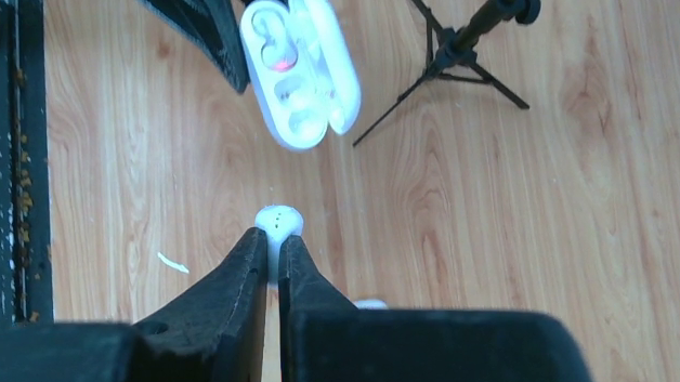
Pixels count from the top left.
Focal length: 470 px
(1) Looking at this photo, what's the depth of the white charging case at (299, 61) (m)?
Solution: 0.200 metres
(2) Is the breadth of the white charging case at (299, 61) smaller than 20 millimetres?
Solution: no
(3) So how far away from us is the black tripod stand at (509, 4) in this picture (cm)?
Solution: 32.4 centimetres
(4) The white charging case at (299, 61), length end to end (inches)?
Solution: 2.5 inches
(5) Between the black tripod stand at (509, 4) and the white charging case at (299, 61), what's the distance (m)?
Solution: 0.208 metres
